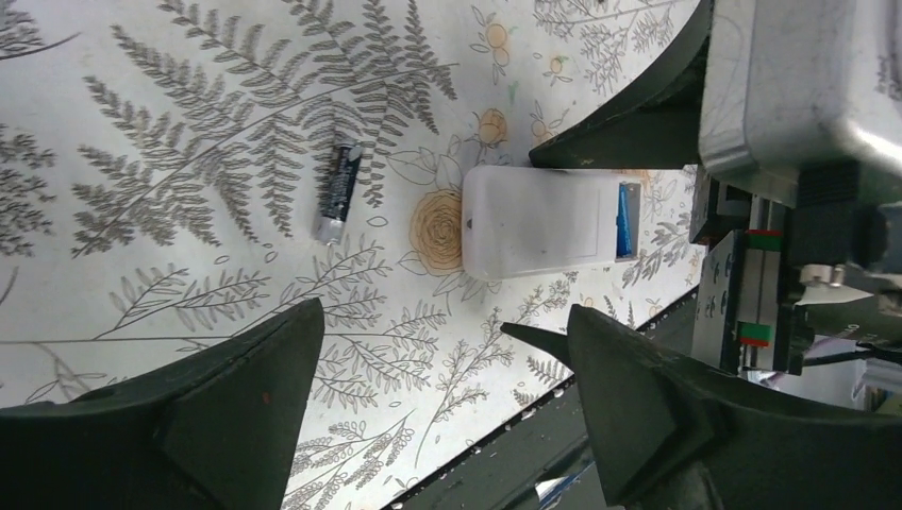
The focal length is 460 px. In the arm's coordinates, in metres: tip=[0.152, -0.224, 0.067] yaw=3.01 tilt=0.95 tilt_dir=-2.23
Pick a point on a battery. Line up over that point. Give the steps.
Battery: at (339, 191)
Where the gripper would land: (368, 292)
Error right in the picture ~ -0.016 m
Error up in the picture ~ 0.042 m
Picture right, in the arm's axes = (cos(yaw), sin(yaw)) = (cos(3.01), sin(3.01)) = (-0.991, 0.131)
Picture up, in the arm's axes = (-sin(yaw), cos(yaw)) = (-0.131, -0.991)
Move = error right * picture right + error up * picture up = -0.016 * (-0.991, 0.131) + 0.042 * (-0.131, -0.991) = (0.010, -0.044) m
Goal = tip + move = (0.152, -0.224) + (0.010, -0.044) = (0.162, -0.268) m
Length of the move = sqrt(0.010**2 + (-0.044)**2) = 0.045 m
Already lined up (within 0.02 m)? 0.045 >= 0.02, so no
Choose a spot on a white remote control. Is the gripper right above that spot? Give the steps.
White remote control: at (549, 218)
Where the gripper would land: (368, 292)
Error right in the picture ~ 0.092 m
Error up in the picture ~ 0.032 m
Picture right, in the arm's axes = (cos(yaw), sin(yaw)) = (cos(3.01), sin(3.01)) = (-0.991, 0.131)
Picture up, in the arm's axes = (-sin(yaw), cos(yaw)) = (-0.131, -0.991)
Move = error right * picture right + error up * picture up = 0.092 * (-0.991, 0.131) + 0.032 * (-0.131, -0.991) = (-0.095, -0.020) m
Goal = tip + move = (0.152, -0.224) + (-0.095, -0.020) = (0.057, -0.244) m
Length of the move = sqrt((-0.095)**2 + (-0.020)**2) = 0.097 m
Lined up (within 0.02 m)? 0.097 >= 0.02, so no
